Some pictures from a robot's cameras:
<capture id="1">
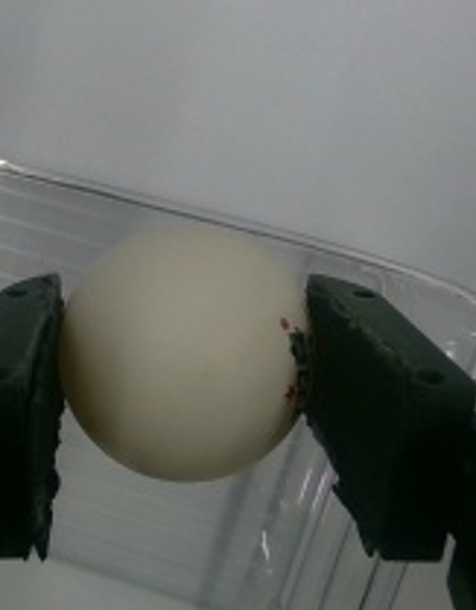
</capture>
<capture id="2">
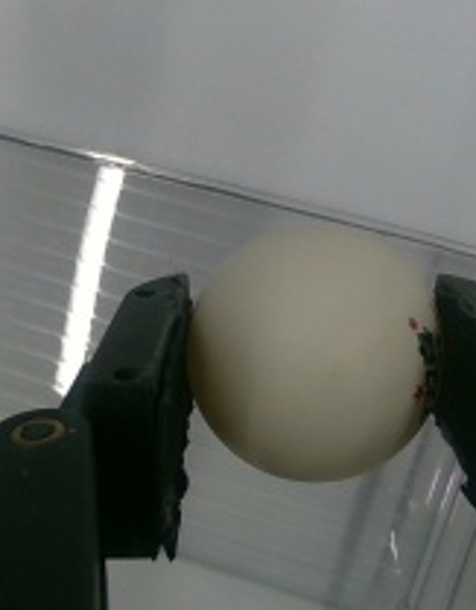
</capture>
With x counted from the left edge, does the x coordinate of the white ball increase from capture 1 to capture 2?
yes
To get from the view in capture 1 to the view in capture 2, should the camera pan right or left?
left
